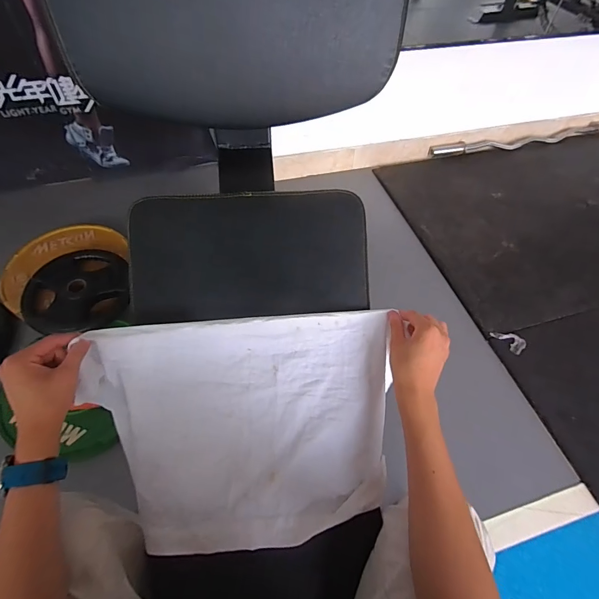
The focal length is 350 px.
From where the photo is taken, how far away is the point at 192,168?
1688 millimetres

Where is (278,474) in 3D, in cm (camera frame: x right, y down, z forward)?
(-3.0, 24.8, 50.3)

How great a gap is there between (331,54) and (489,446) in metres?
1.231

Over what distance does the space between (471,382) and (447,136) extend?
4.079 ft

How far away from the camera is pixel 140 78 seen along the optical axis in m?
0.551

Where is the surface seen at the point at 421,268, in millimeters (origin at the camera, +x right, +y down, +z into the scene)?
(486, -123, 1407)

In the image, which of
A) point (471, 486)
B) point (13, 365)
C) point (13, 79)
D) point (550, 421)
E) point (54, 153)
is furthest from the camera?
point (54, 153)

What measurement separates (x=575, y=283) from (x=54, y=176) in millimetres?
2418

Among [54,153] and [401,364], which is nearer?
[401,364]

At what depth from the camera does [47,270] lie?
1277mm

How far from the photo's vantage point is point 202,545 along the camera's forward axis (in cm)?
49.1

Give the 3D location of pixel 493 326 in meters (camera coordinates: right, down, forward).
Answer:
(0.688, 0.094, 1.254)

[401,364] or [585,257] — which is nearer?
[401,364]

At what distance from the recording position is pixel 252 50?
546 mm

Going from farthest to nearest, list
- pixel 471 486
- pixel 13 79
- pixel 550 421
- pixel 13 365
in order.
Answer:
pixel 13 79 > pixel 471 486 > pixel 550 421 > pixel 13 365

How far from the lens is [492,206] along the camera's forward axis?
5.410ft

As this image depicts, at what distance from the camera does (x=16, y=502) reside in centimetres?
38.5

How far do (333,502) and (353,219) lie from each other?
426 mm

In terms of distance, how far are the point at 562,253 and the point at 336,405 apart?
4.614 ft

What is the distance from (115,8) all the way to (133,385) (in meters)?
0.524

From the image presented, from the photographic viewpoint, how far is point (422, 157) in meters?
1.792

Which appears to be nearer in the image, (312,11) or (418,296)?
(312,11)

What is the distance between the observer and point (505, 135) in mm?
1871
